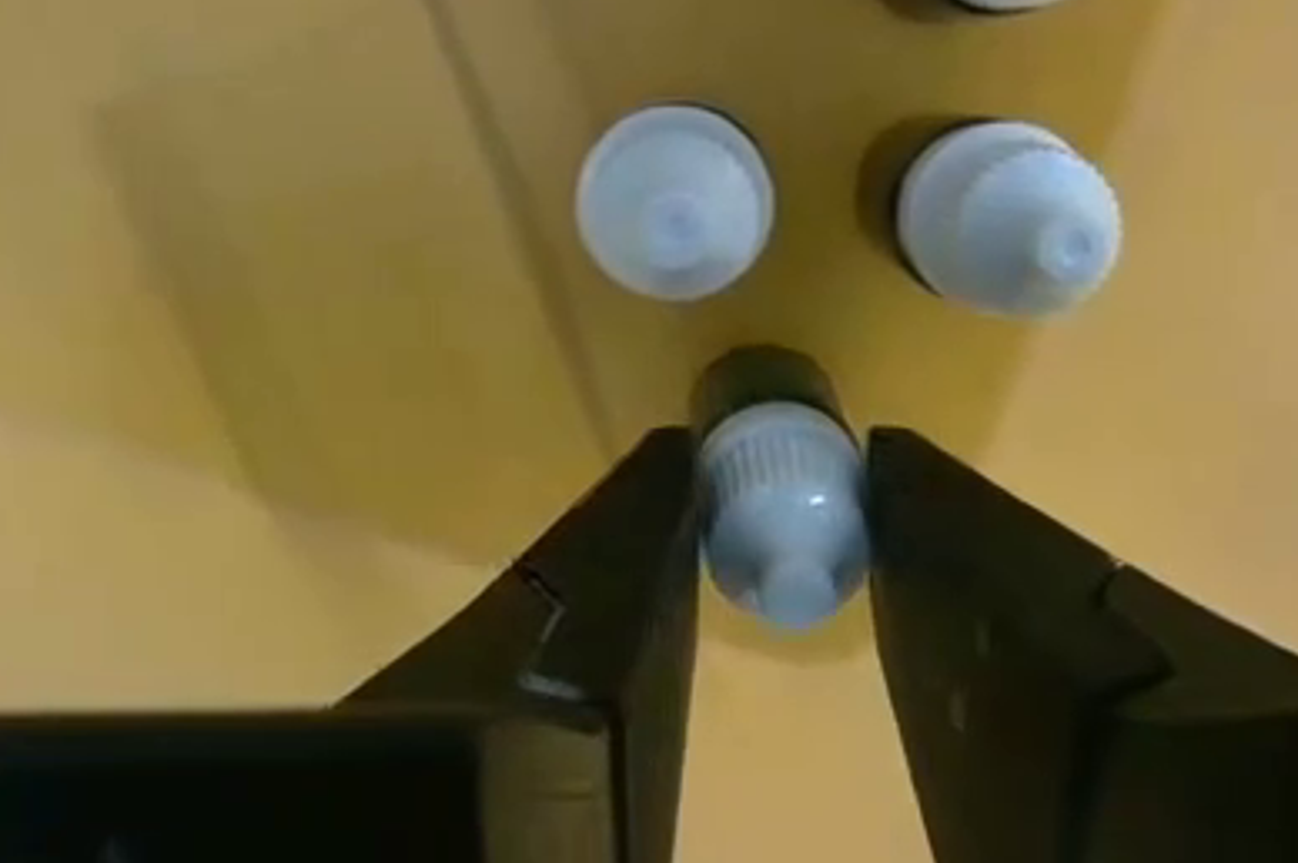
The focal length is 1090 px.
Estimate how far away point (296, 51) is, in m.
0.13
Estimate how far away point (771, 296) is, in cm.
13.5
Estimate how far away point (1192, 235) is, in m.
0.13
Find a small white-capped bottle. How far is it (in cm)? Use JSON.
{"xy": [677, 195], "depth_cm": 9.2}
